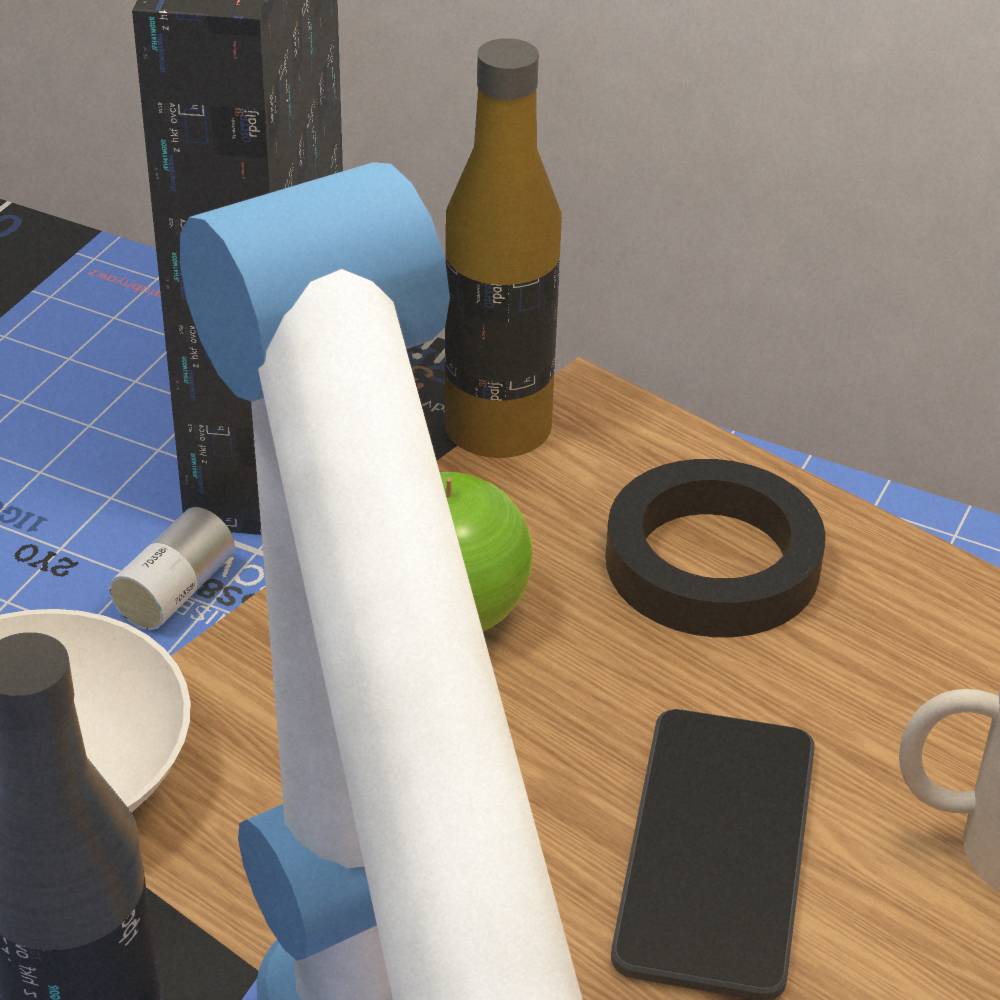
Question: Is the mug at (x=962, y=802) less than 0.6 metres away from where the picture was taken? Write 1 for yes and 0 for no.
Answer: 0

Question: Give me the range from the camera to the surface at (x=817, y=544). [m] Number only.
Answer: 1.076

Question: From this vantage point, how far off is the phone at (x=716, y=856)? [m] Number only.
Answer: 0.940

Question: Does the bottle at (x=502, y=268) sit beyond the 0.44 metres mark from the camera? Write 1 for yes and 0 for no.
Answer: 1

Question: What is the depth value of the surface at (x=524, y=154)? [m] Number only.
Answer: 1.055

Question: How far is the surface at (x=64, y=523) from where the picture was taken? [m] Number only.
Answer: 1.112

